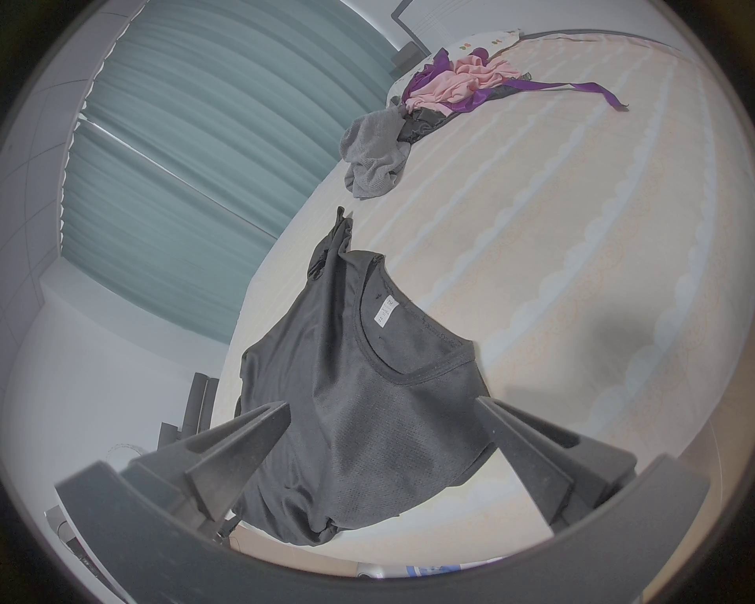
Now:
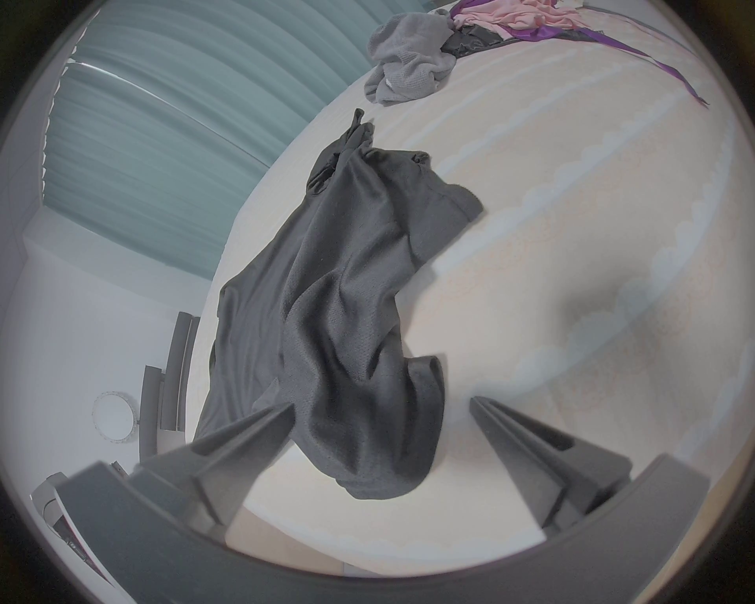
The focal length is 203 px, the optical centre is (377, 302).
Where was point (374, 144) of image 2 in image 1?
[352, 241]
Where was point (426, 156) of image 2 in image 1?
[381, 256]
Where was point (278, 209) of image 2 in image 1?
[287, 287]
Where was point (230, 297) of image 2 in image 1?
[251, 361]
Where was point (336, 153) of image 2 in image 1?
[326, 250]
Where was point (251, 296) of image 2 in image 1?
[270, 361]
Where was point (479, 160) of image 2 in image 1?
[412, 259]
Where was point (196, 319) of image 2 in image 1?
[212, 380]
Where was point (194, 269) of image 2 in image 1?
[208, 332]
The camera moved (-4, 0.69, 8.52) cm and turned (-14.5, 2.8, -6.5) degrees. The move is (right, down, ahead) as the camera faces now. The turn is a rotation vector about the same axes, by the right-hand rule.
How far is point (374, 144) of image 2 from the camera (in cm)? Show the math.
In image 1: (352, 241)
Lens distortion: too large to triangulate
Estimated depth ≈ 22.8 cm
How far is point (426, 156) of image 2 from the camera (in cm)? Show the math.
In image 1: (381, 256)
Lens distortion: too large to triangulate
Estimated depth ≈ 15.5 cm
